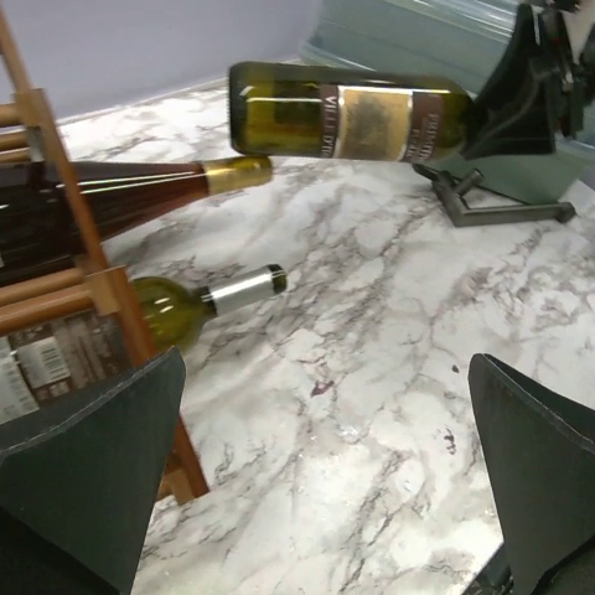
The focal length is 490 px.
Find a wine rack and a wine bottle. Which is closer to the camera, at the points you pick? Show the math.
Wine rack: pixel (97, 285), depth ≈ 22.2 cm
Wine bottle: pixel (300, 110), depth ≈ 37.9 cm
Depths: 22.2 < 37.9
Closer to the camera: wine rack
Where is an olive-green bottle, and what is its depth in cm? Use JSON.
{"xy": [176, 310], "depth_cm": 38.3}
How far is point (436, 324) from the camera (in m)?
0.550
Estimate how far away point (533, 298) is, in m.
0.604
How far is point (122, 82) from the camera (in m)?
0.675
